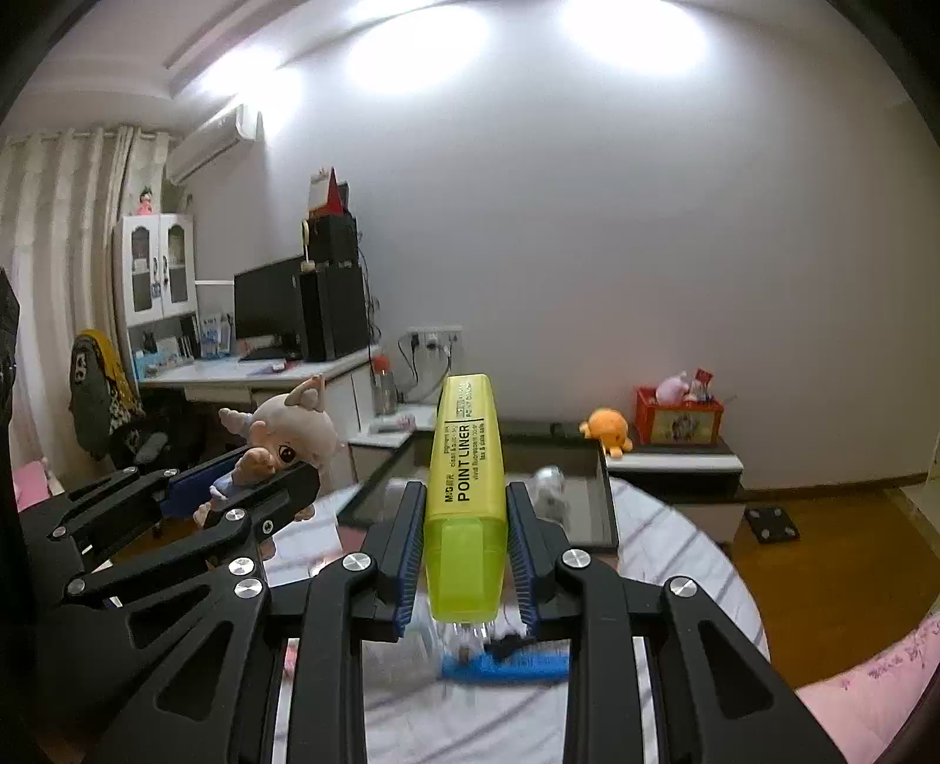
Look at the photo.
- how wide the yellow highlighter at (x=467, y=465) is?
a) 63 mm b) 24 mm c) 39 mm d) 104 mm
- b
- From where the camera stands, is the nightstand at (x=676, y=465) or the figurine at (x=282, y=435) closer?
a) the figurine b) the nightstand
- a
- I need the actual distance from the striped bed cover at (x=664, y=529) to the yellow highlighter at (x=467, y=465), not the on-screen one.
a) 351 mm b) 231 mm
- a
